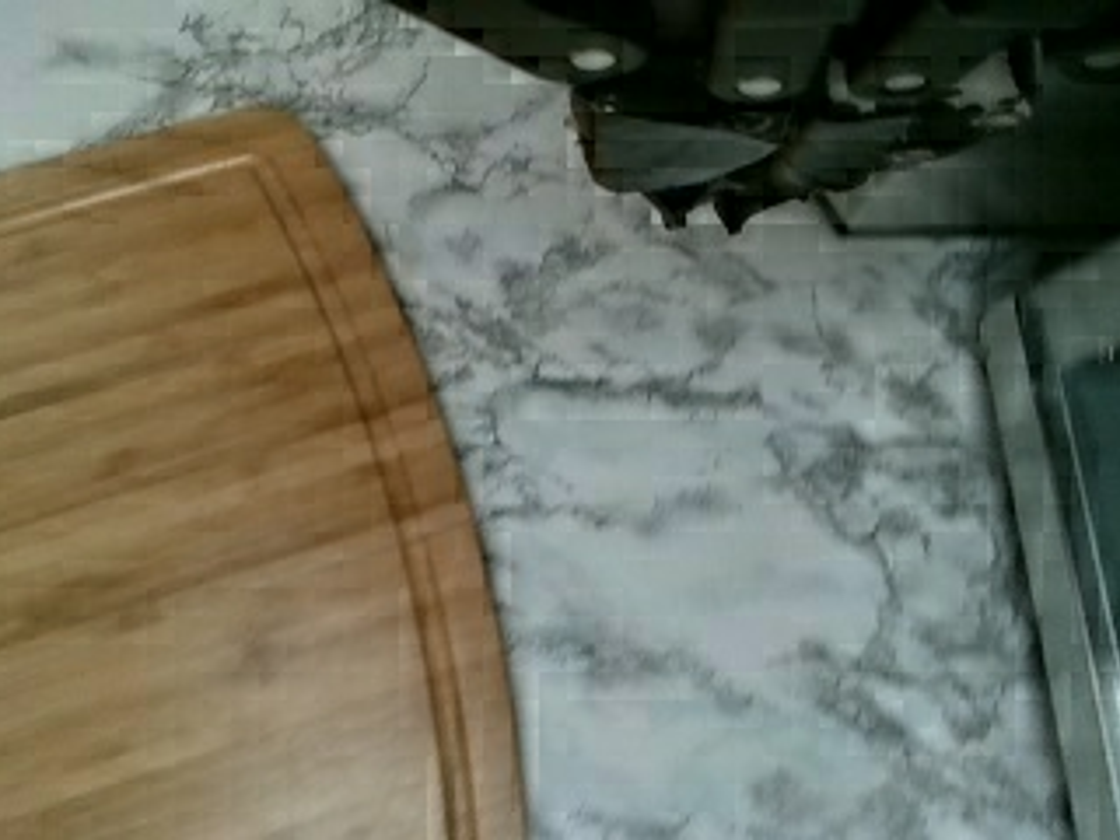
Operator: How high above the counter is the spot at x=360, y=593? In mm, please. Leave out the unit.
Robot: 17
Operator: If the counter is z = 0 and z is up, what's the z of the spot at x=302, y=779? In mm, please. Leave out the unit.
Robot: 16
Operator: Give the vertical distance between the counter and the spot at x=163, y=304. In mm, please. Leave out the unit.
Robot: 19
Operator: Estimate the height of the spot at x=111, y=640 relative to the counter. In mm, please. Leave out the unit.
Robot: 17
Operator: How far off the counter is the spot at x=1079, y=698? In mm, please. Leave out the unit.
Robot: 44
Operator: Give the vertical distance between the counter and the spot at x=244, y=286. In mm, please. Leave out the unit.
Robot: 19
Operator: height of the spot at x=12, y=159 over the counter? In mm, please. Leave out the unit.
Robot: 0
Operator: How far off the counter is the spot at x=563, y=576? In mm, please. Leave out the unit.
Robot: 0
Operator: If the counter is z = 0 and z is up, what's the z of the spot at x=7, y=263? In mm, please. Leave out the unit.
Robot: 19
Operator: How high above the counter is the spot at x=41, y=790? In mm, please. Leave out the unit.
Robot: 15
